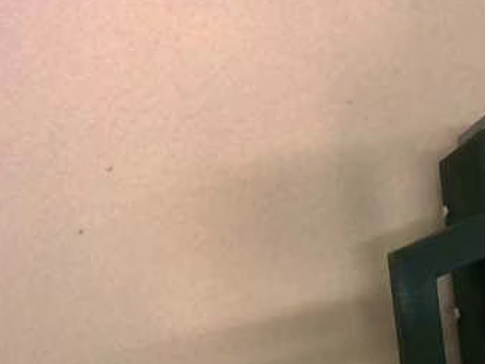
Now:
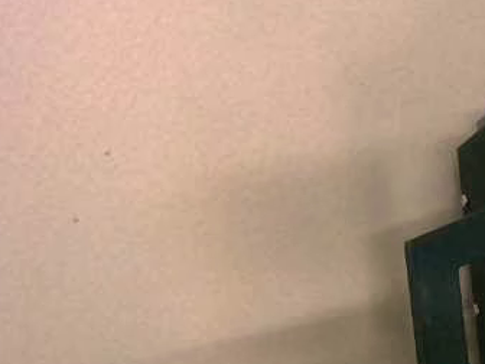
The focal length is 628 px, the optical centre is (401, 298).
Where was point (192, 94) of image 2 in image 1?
[189, 112]
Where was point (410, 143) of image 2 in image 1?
[395, 157]
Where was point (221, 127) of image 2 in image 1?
[217, 143]
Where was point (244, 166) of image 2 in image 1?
[239, 180]
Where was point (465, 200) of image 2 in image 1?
[446, 211]
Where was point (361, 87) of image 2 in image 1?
[349, 104]
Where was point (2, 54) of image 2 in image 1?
[9, 74]
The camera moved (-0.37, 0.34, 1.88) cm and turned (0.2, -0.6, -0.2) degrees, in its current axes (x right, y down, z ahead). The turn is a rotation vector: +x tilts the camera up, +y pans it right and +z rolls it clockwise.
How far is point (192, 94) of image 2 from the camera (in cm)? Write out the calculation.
Same point in image 1: (189, 112)
Lens distortion: small
Without the rotation = (189, 112) rotated by (-0.2, 0.6, 0.2) degrees = (197, 114)
Shift in y = 114 − 94 = 20 px
Pixels from centre = 114 − 298 = -184 px
Depth = (focal length × move down − pixels from centre × move ahead) / shift = (628 × 0.34 − (-184) × 1.88) / 20 = (213.52 − (-345.92)) / 20 = 559.44 / 20 = 28.0 cm
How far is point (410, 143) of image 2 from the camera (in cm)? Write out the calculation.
Same point in image 1: (395, 157)
Lens distortion: small
Without the rotation = (395, 157) rotated by (-0.2, 0.6, 0.2) degrees = (402, 159)
Shift in y = 159 − 143 = 16 px
Pixels from centre = 159 − 298 = -139 px
Depth = (focal length × move down − pixels from centre × move ahead) / shift = (628 × 0.34 − (-139) × 1.88) / 16 = (213.52 − (-261.32)) / 16 = 474.84 / 16 = 29.7 cm
